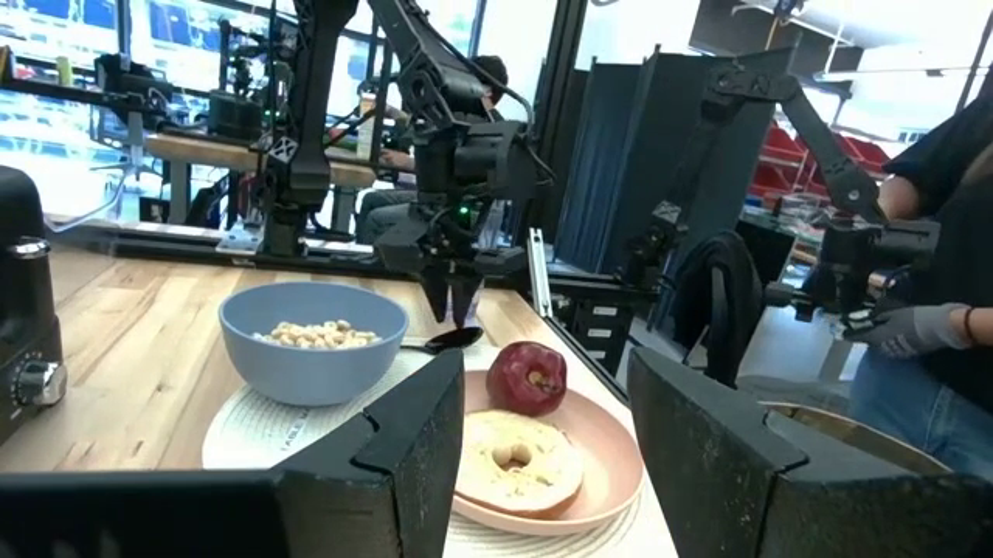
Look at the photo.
The blue bowl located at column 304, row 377 is at a depth of 37.6 cm.
The side of the gripper that the blue bowl is on is the left.
Along the gripper's pointing direction, the fruit located at column 525, row 377 lies ahead of the fingertips by 26.5 cm.
To bring the jaws onto the fruit located at column 525, row 377 vertically in the wrist view, the gripper should travel 15.7 cm down.
